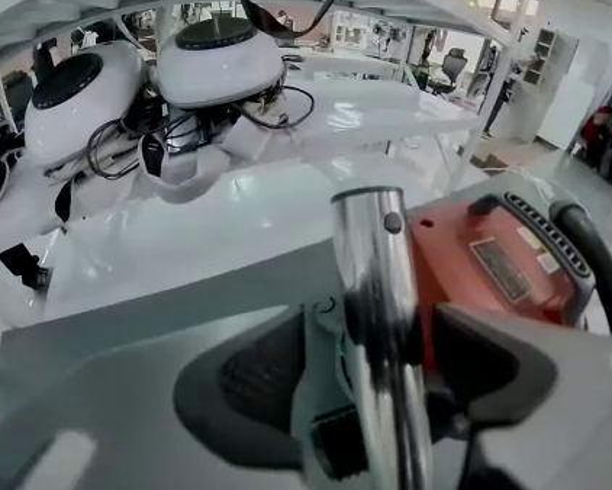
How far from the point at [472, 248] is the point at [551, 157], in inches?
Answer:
About 113.6 in
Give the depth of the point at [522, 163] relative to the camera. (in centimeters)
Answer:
About 125.7 cm
